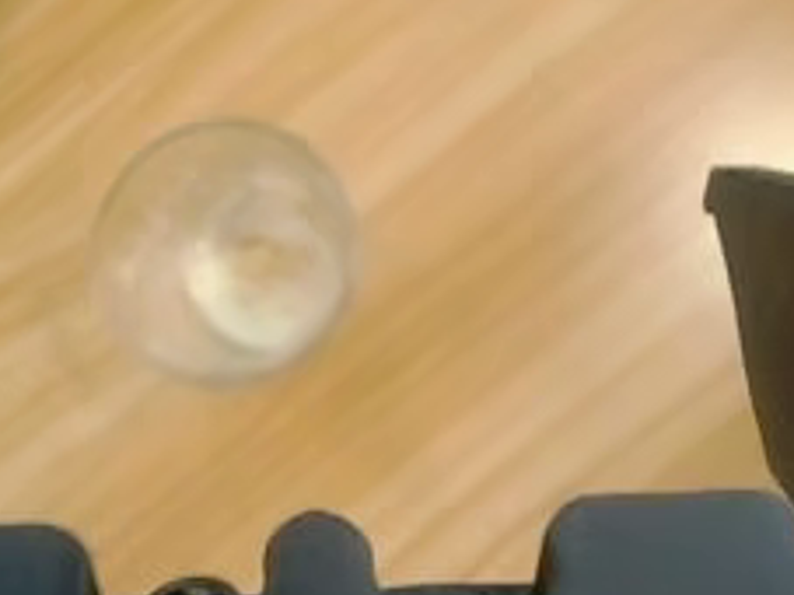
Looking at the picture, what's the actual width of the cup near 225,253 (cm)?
9.1 cm
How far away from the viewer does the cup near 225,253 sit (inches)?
14.0 in
